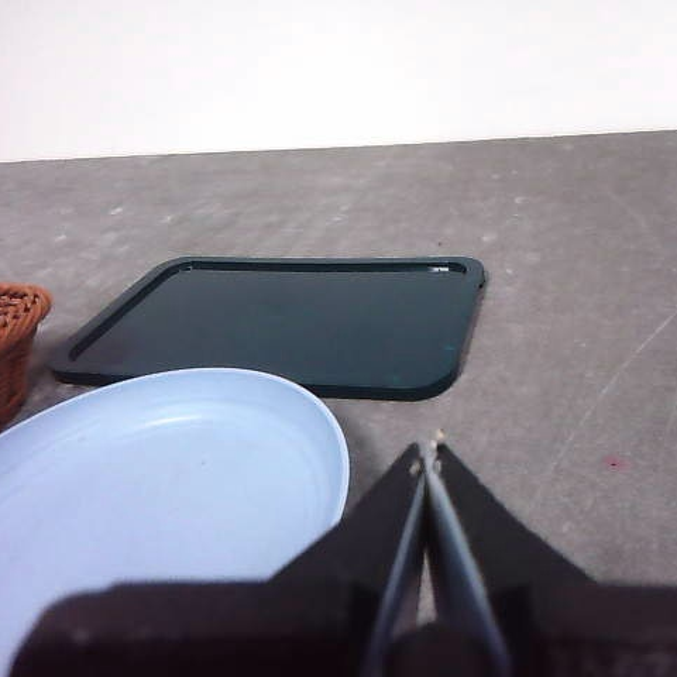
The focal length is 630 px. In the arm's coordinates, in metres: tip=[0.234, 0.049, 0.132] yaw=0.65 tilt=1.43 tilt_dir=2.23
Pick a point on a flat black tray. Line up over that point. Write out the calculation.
Flat black tray: pixel (291, 322)
Going straight down, the gripper lands: below the image
Error right in the image: about -0.100 m
Error up in the image: about 0.285 m
Image right, in the arm's axes = (cos(yaw), sin(yaw)) = (cos(0.65), sin(0.65)) = (0.796, 0.605)
Image up, in the arm's axes = (-sin(yaw), cos(yaw)) = (-0.605, 0.796)
Move = error right * image right + error up * image up = -0.100 * (0.796, 0.605) + 0.285 * (-0.605, 0.796) = (-0.252, 0.166) m
Target = tip + move = (0.234, 0.049) + (-0.252, 0.166) = (-0.018, 0.215) m
Length of the move = sqrt((-0.252)^2 + 0.166^2) = 0.302 m
Lined up already (within 0.02 m)? 0.302 >= 0.02, so no
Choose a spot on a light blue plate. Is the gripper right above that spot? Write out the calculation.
Light blue plate: pixel (136, 480)
Going straight down, the gripper lands: below the image
Error right in the image: about -0.157 m
Error up in the image: about 0.154 m
Image right, in the arm's axes = (cos(yaw), sin(yaw)) = (cos(0.65), sin(0.65)) = (0.796, 0.605)
Image up, in the arm's axes = (-sin(yaw), cos(yaw)) = (-0.605, 0.796)
Move = error right * image right + error up * image up = -0.157 * (0.796, 0.605) + 0.154 * (-0.605, 0.796) = (-0.218, 0.028) m
Target = tip + move = (0.234, 0.049) + (-0.218, 0.028) = (0.016, 0.077) m
Length of the move = sqrt((-0.218)^2 + 0.028^2) = 0.220 m
Lined up (within 0.02 m)? 0.220 >= 0.02, so no
